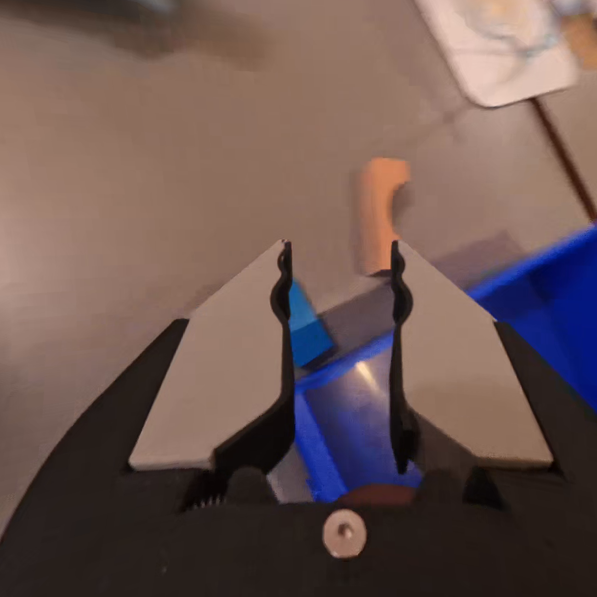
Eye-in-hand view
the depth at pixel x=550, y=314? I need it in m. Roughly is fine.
Maybe 0.33 m.

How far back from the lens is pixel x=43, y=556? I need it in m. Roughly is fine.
Maybe 0.06 m.

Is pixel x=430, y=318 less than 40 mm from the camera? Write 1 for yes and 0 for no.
0

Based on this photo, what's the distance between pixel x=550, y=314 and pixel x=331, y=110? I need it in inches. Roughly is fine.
Somewhere around 11 in.

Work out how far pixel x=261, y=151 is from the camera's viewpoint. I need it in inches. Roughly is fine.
I'd estimate 11 in.

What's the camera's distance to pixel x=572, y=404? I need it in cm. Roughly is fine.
It's about 7 cm away.

